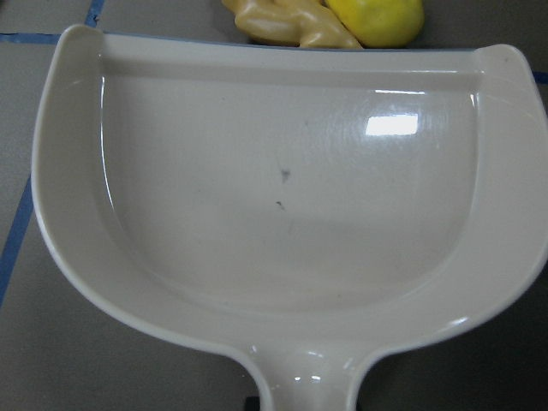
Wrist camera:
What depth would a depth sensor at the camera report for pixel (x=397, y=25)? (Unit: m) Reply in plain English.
The distance from the camera to pixel (x=397, y=25) is 0.259 m.

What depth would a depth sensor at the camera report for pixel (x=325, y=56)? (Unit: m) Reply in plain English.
The distance from the camera to pixel (x=325, y=56) is 0.233 m.

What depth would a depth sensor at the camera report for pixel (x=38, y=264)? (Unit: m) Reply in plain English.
The distance from the camera to pixel (x=38, y=264) is 0.238 m.

